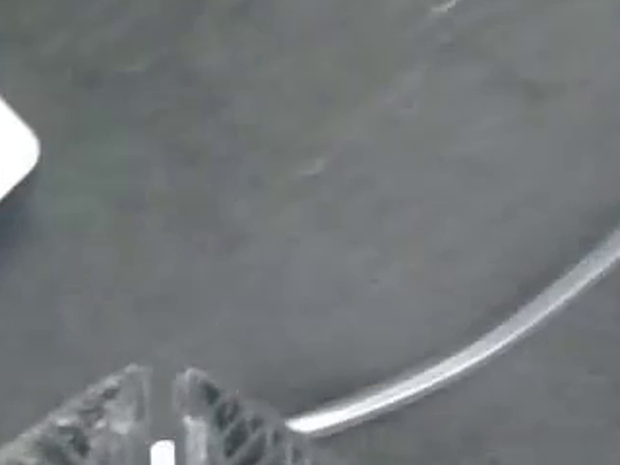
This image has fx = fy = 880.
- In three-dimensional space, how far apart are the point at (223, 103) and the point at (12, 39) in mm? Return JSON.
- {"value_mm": 36}
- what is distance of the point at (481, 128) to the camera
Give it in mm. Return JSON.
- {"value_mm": 162}
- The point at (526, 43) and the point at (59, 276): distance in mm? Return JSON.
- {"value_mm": 92}
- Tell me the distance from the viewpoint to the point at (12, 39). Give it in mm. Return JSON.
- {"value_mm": 142}
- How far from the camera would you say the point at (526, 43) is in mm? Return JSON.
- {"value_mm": 163}
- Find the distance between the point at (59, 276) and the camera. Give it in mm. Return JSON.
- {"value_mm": 147}
